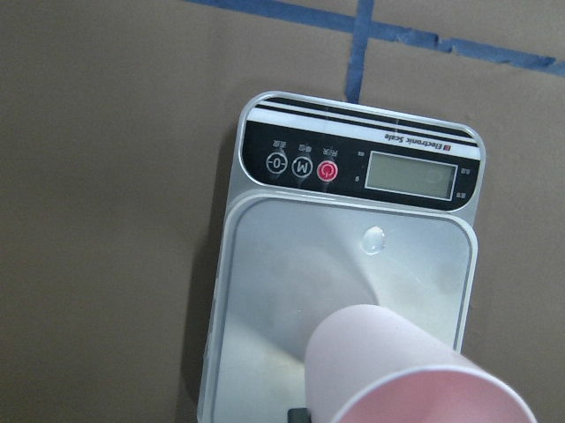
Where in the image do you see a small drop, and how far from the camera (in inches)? (x=373, y=239), 9.0 in
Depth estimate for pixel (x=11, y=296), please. Close to 9.4 in.
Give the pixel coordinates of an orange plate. No orange plate in view, so I can't say.
